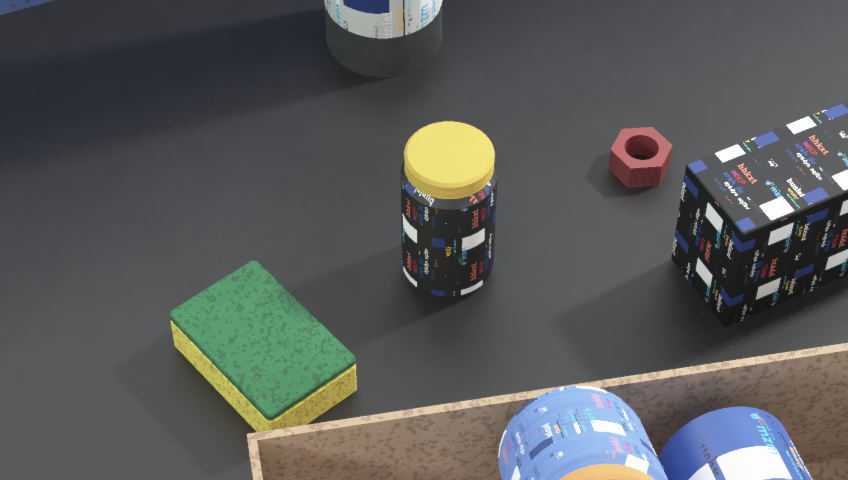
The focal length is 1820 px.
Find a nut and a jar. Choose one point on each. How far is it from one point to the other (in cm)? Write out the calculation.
Nut: pixel (644, 146), depth ≈ 130.7 cm
Jar: pixel (448, 208), depth ≈ 115.5 cm
Offset in the image plane ≈ 15.0 cm
Depth offset = 130.7 - 115.5 = 15.2 cm
Distance = sqrt(offset in the image plane^2 + depth offset^2) = sqrt(15.0^2 + 15.2^2) = 21.4 cm
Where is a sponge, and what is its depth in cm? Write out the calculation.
Position in the image: (263, 350)
Edges: (205, 289), (323, 412)
Size in pixels = sqrt((323 - 205)^2 + (412 - 289)^2) = 170 px
Actual size ≈ 11.4 cm
Depth = focal length * actual size / size in pixels = 1820 * 11.4 / 170 = 122.0 cm
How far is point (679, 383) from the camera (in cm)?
104.5
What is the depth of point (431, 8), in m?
1.337
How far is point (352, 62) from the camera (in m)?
1.363
